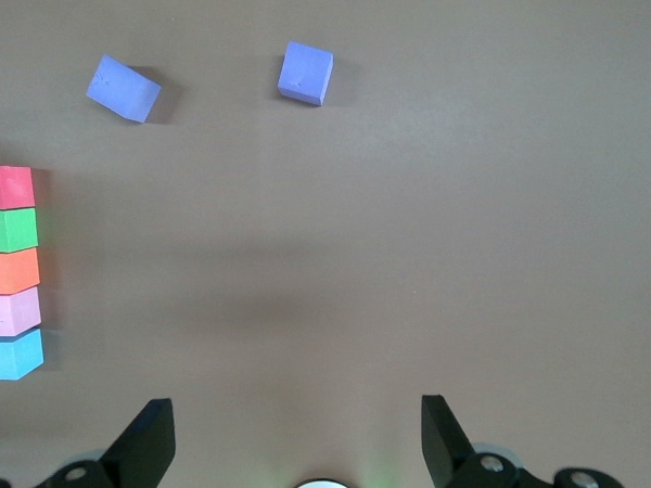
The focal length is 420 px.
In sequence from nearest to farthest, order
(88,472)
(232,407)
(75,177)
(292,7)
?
(88,472) → (292,7) → (75,177) → (232,407)

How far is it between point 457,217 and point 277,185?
0.909ft

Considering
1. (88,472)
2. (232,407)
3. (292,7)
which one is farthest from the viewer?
(232,407)

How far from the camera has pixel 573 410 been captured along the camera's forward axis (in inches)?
27.01

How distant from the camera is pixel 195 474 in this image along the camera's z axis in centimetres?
71.9

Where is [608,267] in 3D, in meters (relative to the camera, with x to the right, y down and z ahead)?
(0.439, 0.036, 0.646)

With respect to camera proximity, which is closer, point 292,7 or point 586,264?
point 292,7

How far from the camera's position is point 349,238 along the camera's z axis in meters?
0.646

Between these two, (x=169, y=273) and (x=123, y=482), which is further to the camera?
(x=169, y=273)

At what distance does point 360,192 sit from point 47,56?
0.499 m

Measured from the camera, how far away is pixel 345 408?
69.3 centimetres

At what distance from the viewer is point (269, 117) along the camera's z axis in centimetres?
61.9

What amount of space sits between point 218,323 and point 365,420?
0.292 meters

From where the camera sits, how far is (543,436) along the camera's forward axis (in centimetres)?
69.5

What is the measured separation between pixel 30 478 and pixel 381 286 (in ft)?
2.300

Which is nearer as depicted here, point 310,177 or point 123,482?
point 123,482

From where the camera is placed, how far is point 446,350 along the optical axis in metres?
0.673

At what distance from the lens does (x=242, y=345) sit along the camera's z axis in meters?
0.678

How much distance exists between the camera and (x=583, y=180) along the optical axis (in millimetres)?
626

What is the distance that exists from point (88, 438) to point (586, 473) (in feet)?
2.703

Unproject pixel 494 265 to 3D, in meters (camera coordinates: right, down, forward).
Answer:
(0.262, 0.033, 0.649)

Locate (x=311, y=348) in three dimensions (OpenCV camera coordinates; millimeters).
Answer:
(-22, 169, 677)

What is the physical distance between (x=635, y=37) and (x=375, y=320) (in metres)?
0.551
